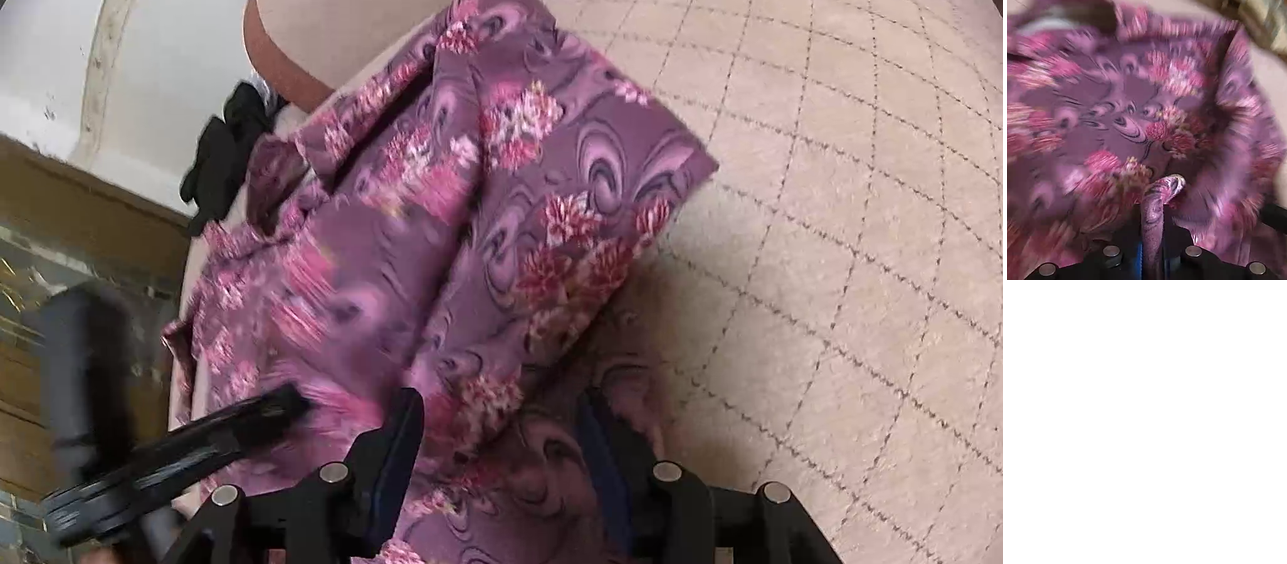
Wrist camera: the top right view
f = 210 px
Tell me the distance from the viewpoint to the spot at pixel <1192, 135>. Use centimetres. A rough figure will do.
19

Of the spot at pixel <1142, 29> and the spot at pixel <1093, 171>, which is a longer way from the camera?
spot at pixel <1142, 29>

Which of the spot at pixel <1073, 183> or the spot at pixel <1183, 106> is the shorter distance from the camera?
spot at pixel <1073, 183>

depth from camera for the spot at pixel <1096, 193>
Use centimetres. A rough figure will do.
14

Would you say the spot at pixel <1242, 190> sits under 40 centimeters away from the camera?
yes

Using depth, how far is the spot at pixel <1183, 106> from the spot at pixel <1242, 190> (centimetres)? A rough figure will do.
10

